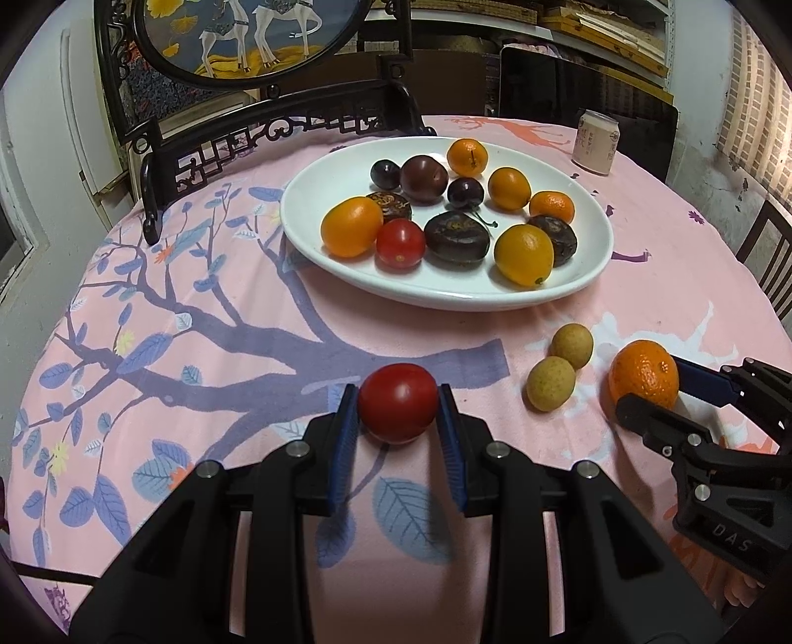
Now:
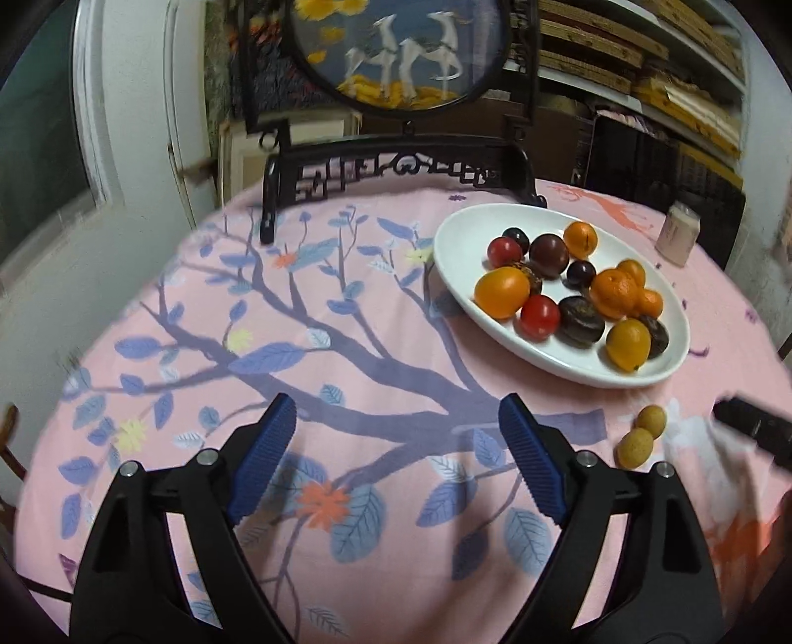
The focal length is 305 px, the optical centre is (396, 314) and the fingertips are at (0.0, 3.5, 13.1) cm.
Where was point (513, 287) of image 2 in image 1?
[361, 217]
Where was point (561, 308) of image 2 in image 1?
[428, 229]
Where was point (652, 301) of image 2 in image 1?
[560, 205]
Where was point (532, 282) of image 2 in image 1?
[393, 208]
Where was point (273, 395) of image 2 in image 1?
[146, 387]
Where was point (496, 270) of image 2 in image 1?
[341, 204]
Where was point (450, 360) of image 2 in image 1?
[300, 313]
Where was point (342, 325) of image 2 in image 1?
[203, 302]
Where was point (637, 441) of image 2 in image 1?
[547, 375]
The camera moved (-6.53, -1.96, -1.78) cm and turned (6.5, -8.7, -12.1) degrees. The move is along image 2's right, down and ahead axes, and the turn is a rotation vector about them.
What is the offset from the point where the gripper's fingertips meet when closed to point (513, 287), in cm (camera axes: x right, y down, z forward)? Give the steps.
Same point in image 1: (361, 217)
Lens distortion: too large to triangulate
Estimated depth: about 19.6 cm
Right of the camera: about 8.0 cm
Down from the camera: about -1.8 cm
From the fingertips = (right, down, depth) - fingertips = (8.0, -1.8, 19.6) - (0.0, 3.5, 13.1) = (8.0, -5.3, 6.5) cm
Between the fingers? no
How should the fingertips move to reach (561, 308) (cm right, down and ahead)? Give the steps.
Same point in image 1: (428, 229)
Lens distortion: too large to triangulate
Estimated depth: about 19.8 cm
Right of the camera: about 12.0 cm
Down from the camera: about -0.4 cm
From the fingertips = (right, down, depth) - fingertips = (12.0, -0.4, 19.8) - (0.0, 3.5, 13.1) = (12.0, -3.9, 6.7) cm
Between the fingers? no
